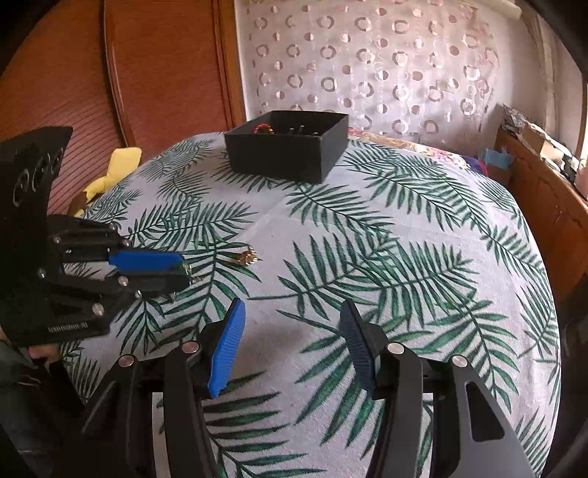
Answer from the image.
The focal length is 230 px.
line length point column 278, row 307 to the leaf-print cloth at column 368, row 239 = 3.6 in
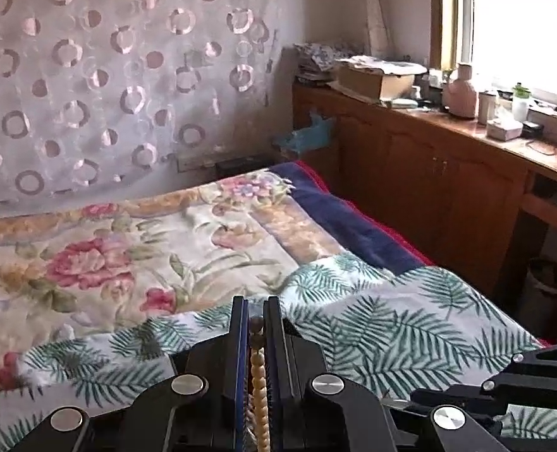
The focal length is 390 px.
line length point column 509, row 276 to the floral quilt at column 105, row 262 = 59.9 in
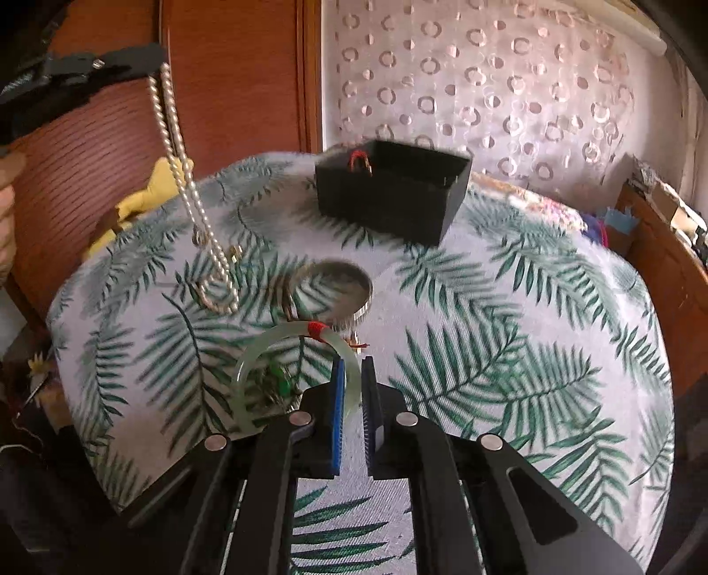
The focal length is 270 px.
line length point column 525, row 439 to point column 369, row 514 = 3.7 in
